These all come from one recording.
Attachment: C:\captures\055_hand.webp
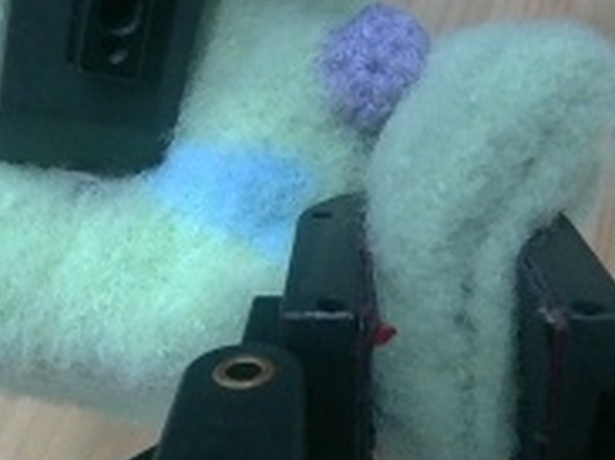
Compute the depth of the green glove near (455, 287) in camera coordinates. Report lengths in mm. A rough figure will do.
84mm.
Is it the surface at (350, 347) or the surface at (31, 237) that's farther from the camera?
The surface at (31, 237).
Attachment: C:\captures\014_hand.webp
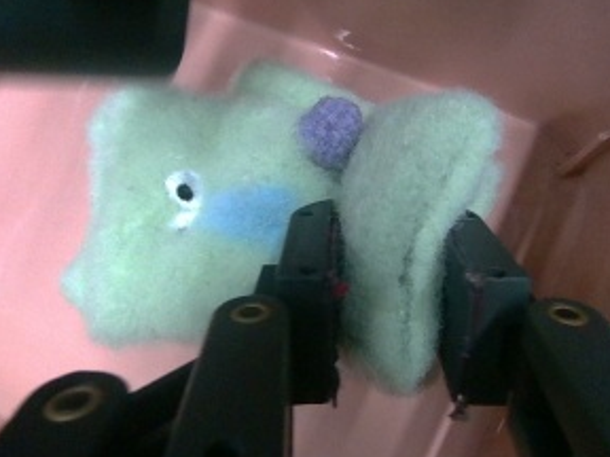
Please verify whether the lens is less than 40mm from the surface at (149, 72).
No.
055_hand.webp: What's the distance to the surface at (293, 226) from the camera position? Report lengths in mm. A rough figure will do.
94mm.
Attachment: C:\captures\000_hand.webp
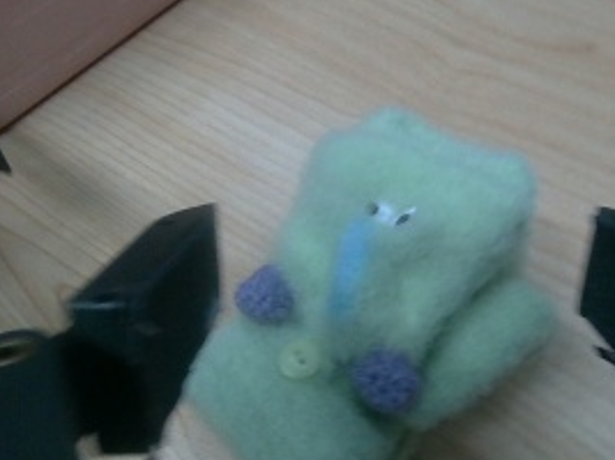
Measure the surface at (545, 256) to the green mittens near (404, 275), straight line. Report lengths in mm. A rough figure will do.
73mm.
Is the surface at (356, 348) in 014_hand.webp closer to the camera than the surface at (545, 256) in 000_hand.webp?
Yes.
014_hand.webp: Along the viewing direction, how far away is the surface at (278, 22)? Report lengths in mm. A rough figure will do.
166mm.
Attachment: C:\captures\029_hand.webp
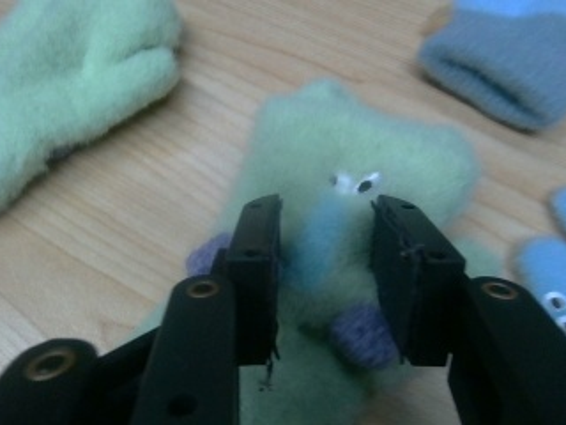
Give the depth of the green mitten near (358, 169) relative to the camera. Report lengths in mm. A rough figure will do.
95mm.
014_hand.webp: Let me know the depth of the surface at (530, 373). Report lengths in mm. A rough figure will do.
66mm.
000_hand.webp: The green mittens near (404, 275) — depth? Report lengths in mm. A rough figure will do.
132mm.
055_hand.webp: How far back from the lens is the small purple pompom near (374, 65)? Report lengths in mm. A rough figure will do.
89mm.
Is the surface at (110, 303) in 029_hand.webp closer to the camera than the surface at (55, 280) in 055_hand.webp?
No.
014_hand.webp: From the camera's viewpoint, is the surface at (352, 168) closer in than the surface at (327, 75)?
Yes.
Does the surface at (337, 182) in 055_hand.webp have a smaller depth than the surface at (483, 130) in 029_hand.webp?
Yes.
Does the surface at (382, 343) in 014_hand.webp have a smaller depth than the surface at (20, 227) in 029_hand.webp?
Yes.
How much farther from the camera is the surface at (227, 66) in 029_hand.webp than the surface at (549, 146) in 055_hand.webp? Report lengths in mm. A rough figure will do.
82mm.
